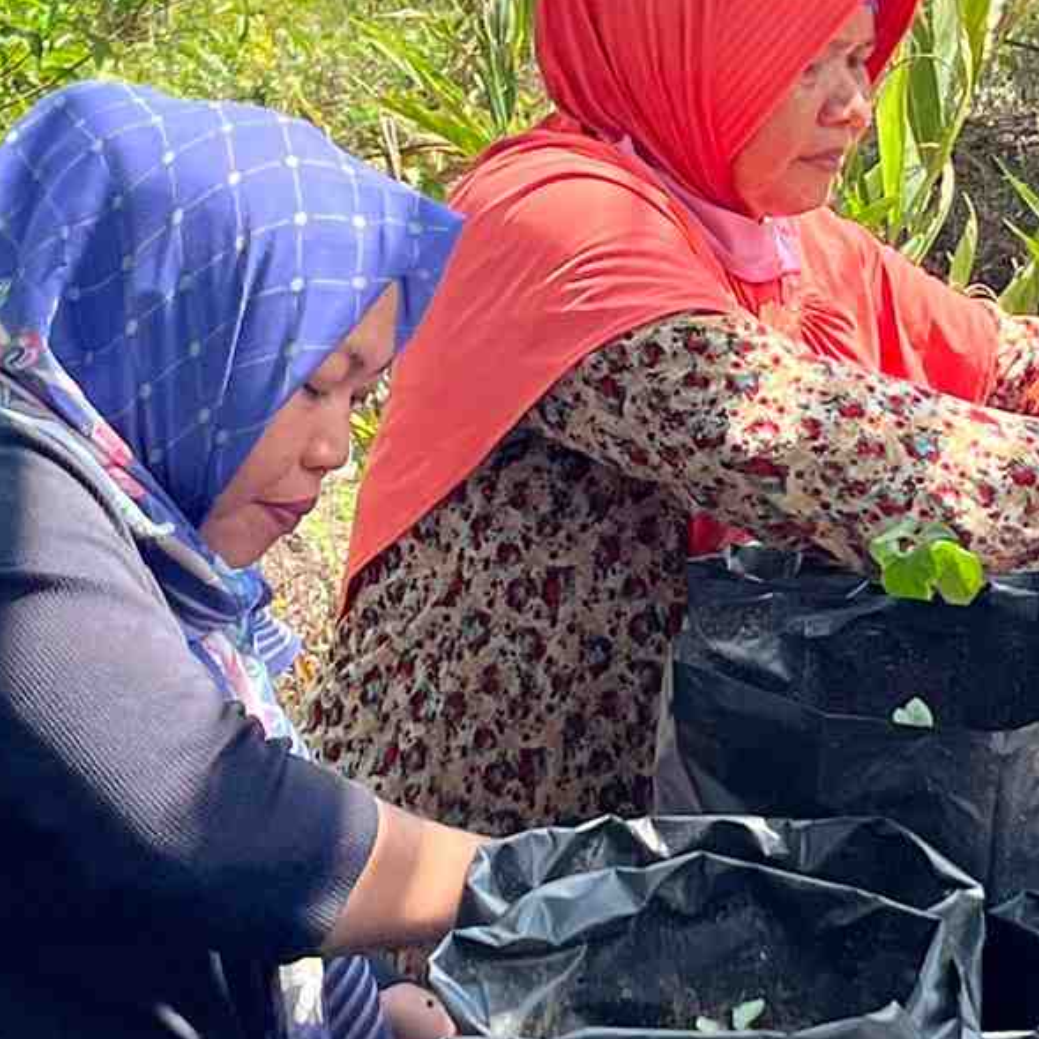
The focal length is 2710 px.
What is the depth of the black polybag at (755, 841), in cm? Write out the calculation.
Opposite edges: (467, 893), (971, 877)
Physical size ≈ 30.0 cm
Apparent size = √((971 - 467)² + (893 - 877)²) = 504 px
Depth = focal length × physical size / apparent size = 2710 × 30.0 / 504 = 161.3 cm
